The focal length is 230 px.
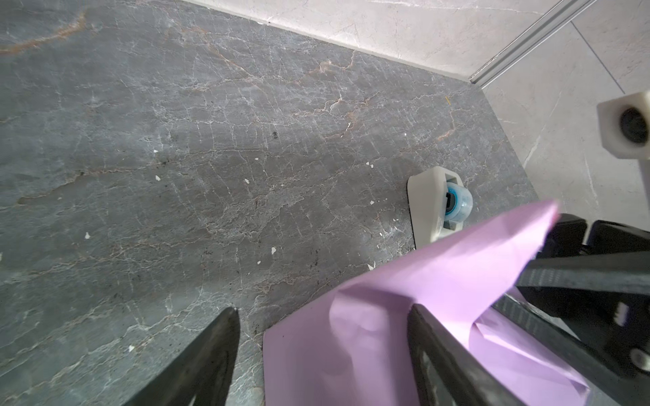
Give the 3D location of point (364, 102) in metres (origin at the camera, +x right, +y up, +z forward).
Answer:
(0.063, 0.132, 0.356)

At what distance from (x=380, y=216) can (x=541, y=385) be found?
7.51 inches

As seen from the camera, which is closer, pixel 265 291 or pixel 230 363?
pixel 230 363

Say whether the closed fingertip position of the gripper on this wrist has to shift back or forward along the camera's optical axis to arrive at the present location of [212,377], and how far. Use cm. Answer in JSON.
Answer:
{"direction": "back", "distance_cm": 2.2}

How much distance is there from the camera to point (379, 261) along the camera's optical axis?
262mm

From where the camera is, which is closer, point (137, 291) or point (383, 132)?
point (137, 291)

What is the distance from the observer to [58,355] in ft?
0.445

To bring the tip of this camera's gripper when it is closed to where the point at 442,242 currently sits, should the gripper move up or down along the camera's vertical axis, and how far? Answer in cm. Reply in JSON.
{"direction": "up", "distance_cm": 3.3}

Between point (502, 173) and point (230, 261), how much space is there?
54.6 centimetres

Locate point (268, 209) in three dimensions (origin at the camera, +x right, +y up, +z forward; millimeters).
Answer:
(-56, -16, 225)

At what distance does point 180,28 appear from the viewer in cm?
25.5

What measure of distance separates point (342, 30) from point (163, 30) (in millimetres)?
275

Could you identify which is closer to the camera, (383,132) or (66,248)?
(66,248)

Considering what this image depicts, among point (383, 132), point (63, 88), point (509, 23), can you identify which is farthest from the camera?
point (509, 23)

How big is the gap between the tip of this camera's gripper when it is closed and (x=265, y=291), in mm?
119

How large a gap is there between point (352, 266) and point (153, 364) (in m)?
0.174

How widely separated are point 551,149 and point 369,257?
0.582m

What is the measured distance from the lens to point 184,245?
184mm

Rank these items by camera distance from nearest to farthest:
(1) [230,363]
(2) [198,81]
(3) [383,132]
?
(1) [230,363] < (2) [198,81] < (3) [383,132]

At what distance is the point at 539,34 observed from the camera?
0.519 m

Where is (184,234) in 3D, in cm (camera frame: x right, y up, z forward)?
(-11.5, -3.2, 18.6)

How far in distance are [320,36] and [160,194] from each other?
346mm

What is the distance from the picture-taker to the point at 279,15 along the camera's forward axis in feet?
1.124

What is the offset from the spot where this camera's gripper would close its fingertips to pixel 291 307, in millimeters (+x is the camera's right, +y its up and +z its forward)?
(-29, -44, 108)

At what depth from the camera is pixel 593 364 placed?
10.2 cm

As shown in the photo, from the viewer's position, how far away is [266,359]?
16.9cm

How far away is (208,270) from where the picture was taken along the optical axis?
18.5 cm
